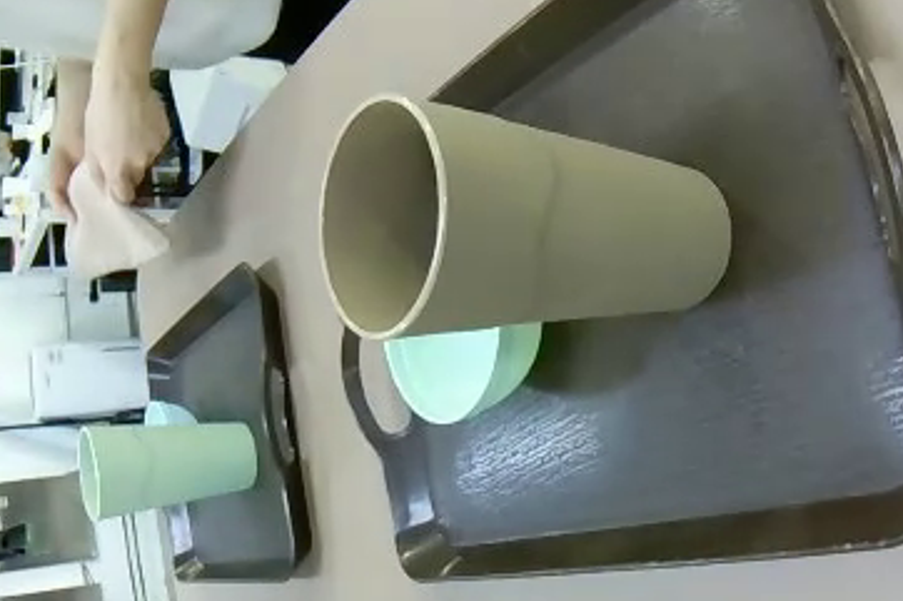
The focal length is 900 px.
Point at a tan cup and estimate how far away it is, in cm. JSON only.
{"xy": [530, 248], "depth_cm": 30.0}
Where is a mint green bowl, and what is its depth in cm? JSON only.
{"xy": [462, 367], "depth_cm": 46.2}
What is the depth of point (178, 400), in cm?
102.7
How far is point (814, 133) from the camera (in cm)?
34.0
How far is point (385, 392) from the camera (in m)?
0.614
